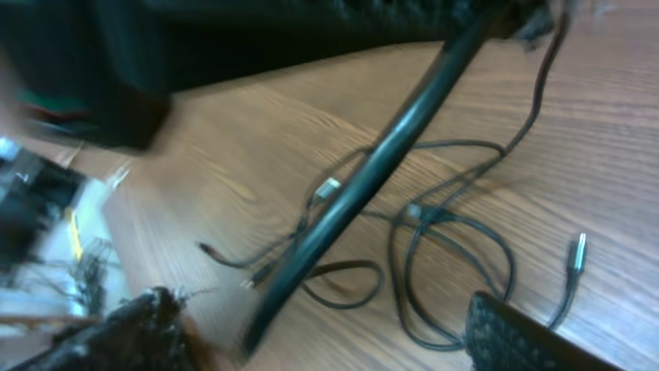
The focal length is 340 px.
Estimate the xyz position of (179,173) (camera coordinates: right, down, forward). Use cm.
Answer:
(-28.5, -2.0, 64.6)

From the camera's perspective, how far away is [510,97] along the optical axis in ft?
1.145

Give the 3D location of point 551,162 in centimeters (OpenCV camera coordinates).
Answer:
(20.4, -1.9, 30.0)

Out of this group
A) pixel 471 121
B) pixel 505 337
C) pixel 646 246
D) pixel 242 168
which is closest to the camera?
pixel 505 337

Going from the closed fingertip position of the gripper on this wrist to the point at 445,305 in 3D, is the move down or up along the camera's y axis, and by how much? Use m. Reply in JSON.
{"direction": "down", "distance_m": 0.073}

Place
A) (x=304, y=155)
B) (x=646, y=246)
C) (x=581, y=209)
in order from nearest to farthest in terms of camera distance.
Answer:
(x=646, y=246) → (x=581, y=209) → (x=304, y=155)

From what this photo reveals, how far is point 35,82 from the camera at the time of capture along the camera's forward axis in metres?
0.055

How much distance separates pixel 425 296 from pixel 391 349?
0.058 m

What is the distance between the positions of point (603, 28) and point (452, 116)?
0.530ft

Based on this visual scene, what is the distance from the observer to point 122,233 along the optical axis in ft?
2.182

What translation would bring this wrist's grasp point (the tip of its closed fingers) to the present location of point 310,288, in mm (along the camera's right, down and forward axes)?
(-18, 83, 282)

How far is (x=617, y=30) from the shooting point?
32.1 centimetres

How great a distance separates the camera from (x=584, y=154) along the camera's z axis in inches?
11.38

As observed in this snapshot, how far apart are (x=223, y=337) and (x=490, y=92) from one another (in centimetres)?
42.5

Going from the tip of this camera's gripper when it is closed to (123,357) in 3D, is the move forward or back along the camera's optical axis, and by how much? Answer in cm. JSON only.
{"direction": "back", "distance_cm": 2.3}

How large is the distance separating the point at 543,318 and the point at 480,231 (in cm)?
8.3

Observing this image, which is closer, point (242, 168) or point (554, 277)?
point (554, 277)

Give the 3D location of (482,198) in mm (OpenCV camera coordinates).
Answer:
(149, 14, 319)

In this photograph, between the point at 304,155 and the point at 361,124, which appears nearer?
the point at 361,124

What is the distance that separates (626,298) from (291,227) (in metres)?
0.324

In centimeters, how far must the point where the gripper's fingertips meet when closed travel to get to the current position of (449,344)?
23.6

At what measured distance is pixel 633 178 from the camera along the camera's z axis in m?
0.263

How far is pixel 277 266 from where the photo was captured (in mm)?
415

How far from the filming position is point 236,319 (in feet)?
1.354

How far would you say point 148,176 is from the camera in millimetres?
709

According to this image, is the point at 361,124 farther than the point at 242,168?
No

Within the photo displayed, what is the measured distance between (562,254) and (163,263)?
542 millimetres
